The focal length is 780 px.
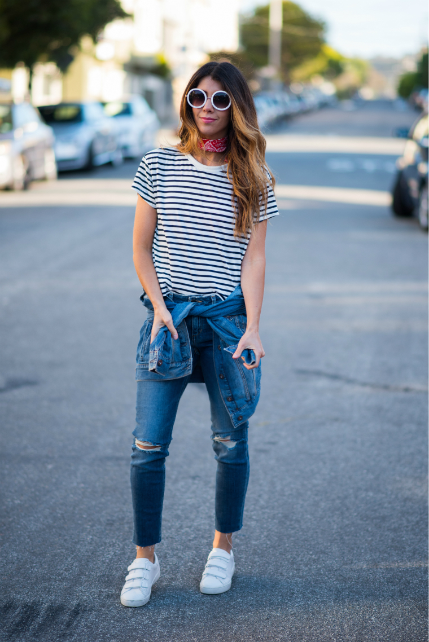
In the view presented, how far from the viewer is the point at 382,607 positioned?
2.86 metres

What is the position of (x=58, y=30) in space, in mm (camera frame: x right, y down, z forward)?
(-4112, -7694, 20547)

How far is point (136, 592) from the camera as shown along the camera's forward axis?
2812 mm

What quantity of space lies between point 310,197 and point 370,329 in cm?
883

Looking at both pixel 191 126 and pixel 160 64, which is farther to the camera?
pixel 160 64

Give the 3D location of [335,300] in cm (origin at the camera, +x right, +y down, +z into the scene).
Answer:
(117, -20, 752)

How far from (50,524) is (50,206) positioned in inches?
413

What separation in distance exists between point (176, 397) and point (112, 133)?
17.3 meters

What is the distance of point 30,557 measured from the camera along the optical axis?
312 cm

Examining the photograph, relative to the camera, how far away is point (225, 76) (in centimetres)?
275

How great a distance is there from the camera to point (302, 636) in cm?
267

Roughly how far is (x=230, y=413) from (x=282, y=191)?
43.6ft

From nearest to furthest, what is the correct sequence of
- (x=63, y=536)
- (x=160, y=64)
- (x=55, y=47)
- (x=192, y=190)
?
(x=192, y=190)
(x=63, y=536)
(x=55, y=47)
(x=160, y=64)

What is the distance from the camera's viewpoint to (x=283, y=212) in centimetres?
1317

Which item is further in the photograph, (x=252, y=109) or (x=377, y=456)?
(x=377, y=456)

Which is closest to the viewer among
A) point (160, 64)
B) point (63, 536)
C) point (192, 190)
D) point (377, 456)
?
point (192, 190)

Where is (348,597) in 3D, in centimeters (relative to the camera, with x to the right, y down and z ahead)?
(50, 104, 292)

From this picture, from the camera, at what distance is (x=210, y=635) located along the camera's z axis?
2.65 meters

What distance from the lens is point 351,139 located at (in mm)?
34125

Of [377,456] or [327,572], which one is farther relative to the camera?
[377,456]

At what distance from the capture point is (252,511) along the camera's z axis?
3586mm

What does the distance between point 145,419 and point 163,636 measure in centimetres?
73

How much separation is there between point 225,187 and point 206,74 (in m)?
0.41
